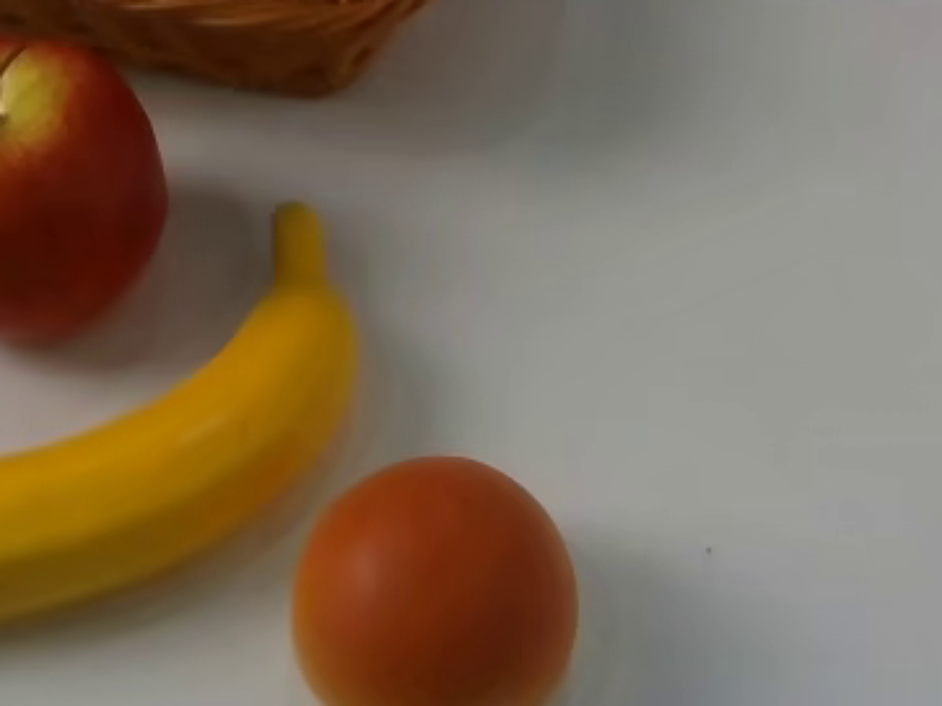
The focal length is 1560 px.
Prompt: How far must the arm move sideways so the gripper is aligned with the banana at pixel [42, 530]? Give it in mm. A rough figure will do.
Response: 104 millimeters to the left

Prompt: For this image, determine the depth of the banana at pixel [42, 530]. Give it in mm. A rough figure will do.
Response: about 363 millimeters

